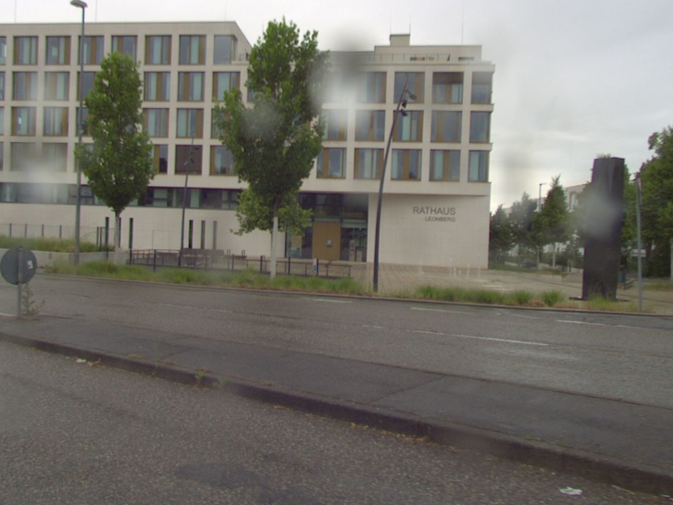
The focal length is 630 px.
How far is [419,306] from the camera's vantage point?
14351 mm

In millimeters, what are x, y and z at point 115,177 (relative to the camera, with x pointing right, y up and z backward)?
(-7856, 2593, -21676)

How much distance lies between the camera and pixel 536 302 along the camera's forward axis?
14.9 m

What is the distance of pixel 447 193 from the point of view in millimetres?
54621

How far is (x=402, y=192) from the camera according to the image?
180ft

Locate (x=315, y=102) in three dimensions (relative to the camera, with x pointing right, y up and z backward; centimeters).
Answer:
(-66, 444, -1892)

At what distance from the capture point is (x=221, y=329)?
9.96 meters

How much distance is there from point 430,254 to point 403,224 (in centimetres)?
352

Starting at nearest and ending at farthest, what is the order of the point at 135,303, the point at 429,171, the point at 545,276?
the point at 135,303, the point at 545,276, the point at 429,171

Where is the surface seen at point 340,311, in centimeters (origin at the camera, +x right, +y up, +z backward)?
(7, -118, -1314)

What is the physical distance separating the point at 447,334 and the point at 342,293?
7261 mm

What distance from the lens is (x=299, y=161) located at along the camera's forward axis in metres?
18.9

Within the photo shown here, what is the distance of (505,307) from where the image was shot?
1473cm

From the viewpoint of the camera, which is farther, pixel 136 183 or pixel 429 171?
pixel 429 171

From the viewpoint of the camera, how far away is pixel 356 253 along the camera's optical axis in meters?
57.5

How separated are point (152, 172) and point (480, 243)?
3711 cm

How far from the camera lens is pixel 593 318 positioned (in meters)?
12.4

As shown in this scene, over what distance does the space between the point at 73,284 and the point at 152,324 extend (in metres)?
9.85

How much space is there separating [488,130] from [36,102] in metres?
41.2

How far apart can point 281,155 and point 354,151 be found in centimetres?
3708

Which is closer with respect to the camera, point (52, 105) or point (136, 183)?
point (136, 183)

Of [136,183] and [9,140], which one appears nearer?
[136,183]

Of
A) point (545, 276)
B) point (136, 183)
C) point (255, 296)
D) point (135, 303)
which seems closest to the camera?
point (135, 303)
